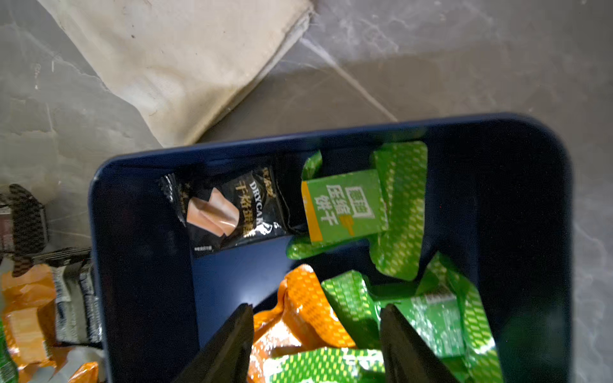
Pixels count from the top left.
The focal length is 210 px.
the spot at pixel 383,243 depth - 119 mm
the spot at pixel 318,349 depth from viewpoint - 123 mm
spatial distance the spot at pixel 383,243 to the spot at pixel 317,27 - 131 mm
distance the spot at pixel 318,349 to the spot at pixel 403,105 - 142 mm
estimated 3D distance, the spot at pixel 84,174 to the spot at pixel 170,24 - 135 mm
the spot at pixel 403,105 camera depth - 131 mm
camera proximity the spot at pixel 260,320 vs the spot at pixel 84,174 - the spot at pixel 260,320
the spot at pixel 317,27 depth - 137 mm
